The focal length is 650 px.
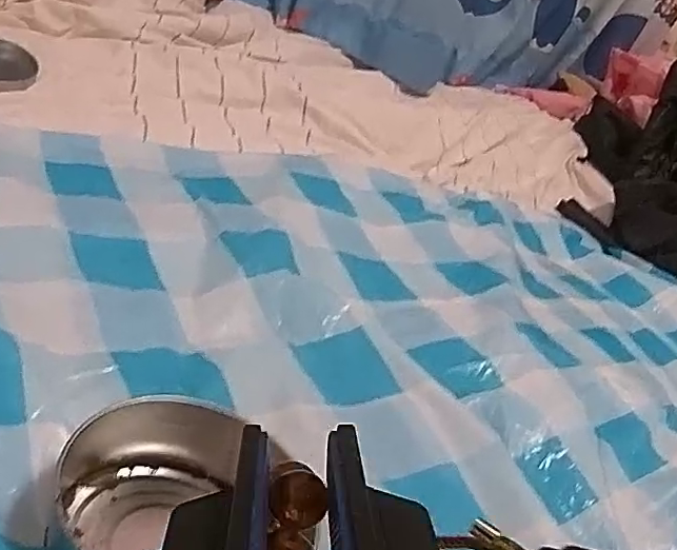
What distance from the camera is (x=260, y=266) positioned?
441mm

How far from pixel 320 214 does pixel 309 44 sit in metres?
0.57

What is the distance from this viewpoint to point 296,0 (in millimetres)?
1050

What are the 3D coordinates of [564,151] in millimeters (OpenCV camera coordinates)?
(423, -229, 1146)

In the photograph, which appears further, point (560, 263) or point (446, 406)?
point (560, 263)

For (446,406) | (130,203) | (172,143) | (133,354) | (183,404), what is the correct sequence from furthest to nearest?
1. (172,143)
2. (130,203)
3. (446,406)
4. (133,354)
5. (183,404)

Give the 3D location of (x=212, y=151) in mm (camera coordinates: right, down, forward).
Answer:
(-119, -118, 601)

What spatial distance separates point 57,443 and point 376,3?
987 mm

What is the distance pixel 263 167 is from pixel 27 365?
357mm

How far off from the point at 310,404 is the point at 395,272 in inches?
9.00

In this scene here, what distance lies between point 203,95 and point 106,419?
564mm

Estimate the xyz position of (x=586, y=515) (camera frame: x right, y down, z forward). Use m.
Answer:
(0.158, 0.149, 0.368)

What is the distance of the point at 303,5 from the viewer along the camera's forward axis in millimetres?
1057

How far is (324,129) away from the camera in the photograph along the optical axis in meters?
0.81

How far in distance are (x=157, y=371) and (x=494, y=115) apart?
90.6cm

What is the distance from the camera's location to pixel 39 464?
24.5 cm

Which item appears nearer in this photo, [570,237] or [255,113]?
[255,113]

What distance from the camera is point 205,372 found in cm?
34.2

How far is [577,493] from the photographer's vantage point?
38.2 centimetres

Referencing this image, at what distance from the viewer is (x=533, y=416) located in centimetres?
42.6

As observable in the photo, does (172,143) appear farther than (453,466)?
Yes

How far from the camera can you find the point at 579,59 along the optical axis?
145.8 cm

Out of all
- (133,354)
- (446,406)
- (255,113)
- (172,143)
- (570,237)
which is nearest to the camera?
(133,354)
